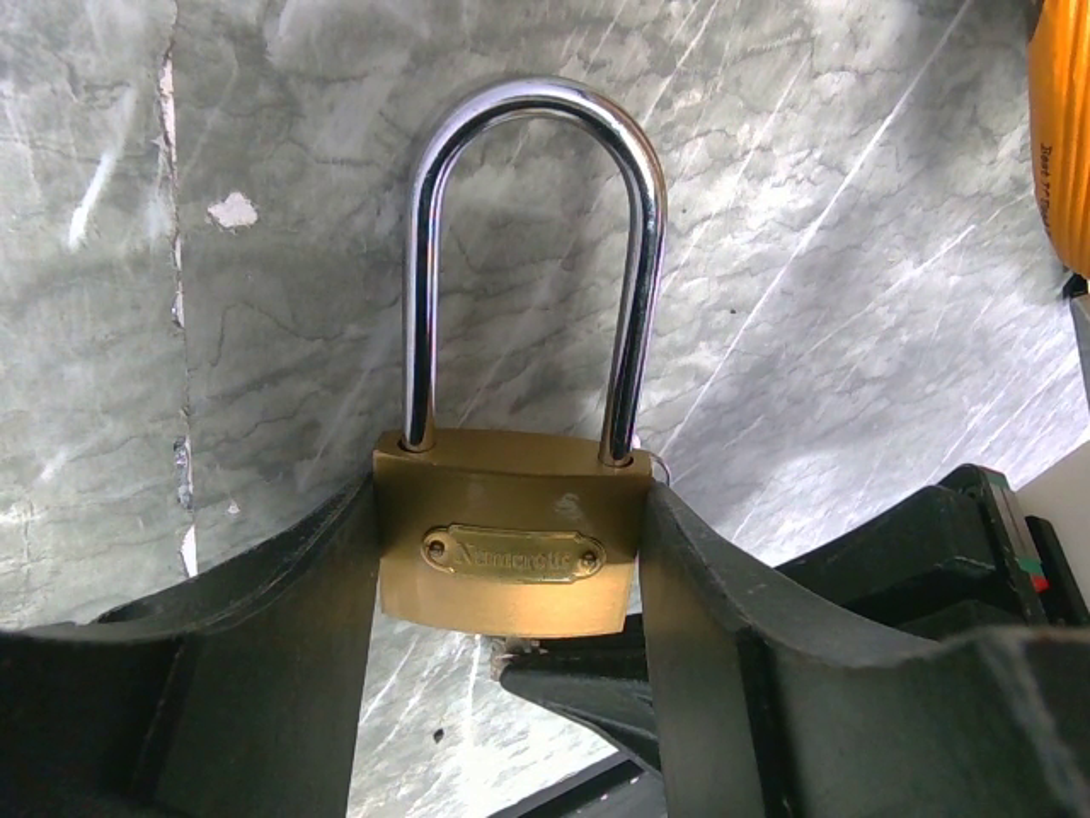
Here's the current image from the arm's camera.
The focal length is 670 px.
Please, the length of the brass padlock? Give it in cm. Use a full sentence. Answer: The longest visible dimension of the brass padlock is 11.2cm.
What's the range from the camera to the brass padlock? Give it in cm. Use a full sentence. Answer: The estimated depth of the brass padlock from the camera is 13.8cm.
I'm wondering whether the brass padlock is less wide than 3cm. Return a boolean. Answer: false
